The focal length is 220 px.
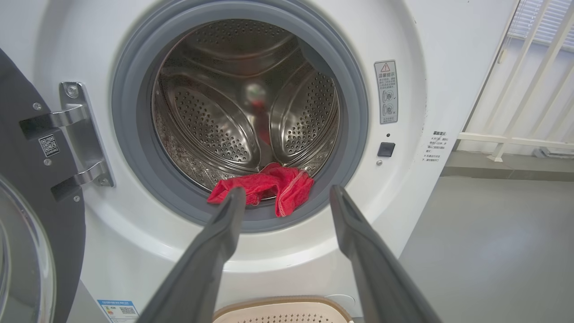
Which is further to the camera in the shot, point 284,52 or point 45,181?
point 284,52

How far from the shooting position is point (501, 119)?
1.429 m

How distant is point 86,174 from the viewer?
26.6 cm

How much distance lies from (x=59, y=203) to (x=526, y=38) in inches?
82.54

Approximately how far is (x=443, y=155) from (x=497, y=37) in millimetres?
159

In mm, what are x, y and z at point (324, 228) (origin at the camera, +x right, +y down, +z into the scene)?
(66, 99, 395)

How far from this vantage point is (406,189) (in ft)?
1.133

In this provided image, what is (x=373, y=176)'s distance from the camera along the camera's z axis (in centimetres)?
35.1

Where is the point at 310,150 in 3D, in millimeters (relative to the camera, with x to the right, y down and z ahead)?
(70, -77, 699)

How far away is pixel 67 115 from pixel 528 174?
2205 mm

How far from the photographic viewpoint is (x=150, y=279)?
0.388 m

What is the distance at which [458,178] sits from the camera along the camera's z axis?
1.359 m

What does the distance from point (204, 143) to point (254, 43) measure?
1.081 feet

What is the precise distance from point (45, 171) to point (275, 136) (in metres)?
0.518

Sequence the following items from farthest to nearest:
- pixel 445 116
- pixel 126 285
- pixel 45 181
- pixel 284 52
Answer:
pixel 284 52, pixel 126 285, pixel 445 116, pixel 45 181

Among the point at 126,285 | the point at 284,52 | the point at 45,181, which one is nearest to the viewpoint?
the point at 45,181

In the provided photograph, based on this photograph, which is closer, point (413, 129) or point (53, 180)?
point (53, 180)

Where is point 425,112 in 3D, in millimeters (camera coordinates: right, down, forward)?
(183, -83, 287)

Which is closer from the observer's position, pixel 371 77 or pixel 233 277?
pixel 371 77

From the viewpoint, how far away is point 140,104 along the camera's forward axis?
271 millimetres

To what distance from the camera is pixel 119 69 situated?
0.237 m

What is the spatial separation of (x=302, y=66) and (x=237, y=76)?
0.584 feet

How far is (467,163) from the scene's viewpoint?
1390mm
